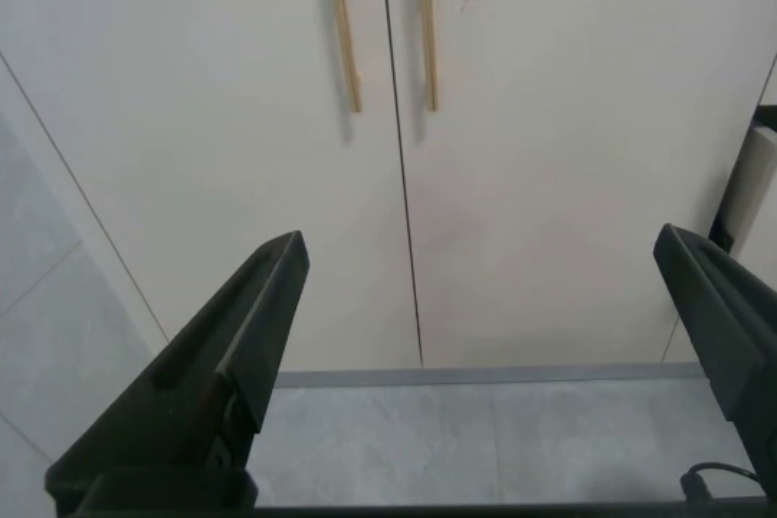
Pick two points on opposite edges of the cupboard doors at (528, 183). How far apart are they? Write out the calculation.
Actual span: about 40.1 cm
Edge pixels: (407, 183), (725, 183)
Apparent span = 725 - 407 = 318 px
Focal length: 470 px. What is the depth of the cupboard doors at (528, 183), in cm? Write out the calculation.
Distance from the camera = focal length * actual span / apparent span = 470 * 40.1 / 318 = 59.3 cm
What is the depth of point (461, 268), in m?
0.672
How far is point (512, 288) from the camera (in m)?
0.698
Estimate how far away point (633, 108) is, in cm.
53.3
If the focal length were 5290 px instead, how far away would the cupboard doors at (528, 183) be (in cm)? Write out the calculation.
Distance from the camera = focal length * actual span / apparent span = 5290 * 40.1 / 318 = 667.1 cm
